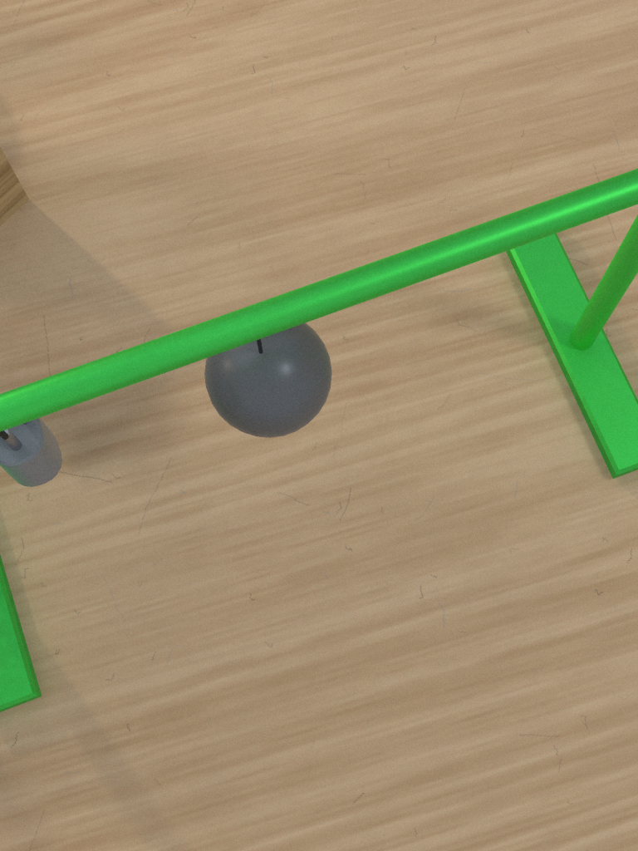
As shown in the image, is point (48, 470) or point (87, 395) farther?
point (48, 470)

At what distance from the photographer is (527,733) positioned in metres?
0.574

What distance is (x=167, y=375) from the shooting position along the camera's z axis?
63.5 cm

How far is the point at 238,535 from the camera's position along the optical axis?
60.7 cm

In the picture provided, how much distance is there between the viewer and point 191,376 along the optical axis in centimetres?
63.5

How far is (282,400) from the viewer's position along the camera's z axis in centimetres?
46.2

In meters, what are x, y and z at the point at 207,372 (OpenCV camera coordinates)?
(-0.049, -0.023, 0.476)

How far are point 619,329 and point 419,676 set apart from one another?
0.233 m

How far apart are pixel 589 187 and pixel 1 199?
0.366 meters

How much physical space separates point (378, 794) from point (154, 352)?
0.925ft

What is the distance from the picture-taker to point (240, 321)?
0.421 m

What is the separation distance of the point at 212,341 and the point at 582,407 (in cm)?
27.6

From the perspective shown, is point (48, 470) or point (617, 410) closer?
point (48, 470)

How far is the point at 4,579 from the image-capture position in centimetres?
59.3

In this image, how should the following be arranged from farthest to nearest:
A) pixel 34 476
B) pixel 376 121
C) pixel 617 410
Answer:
pixel 376 121, pixel 617 410, pixel 34 476

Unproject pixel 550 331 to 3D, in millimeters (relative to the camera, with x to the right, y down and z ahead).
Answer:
(134, -54, 628)

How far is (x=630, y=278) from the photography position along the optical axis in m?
0.529

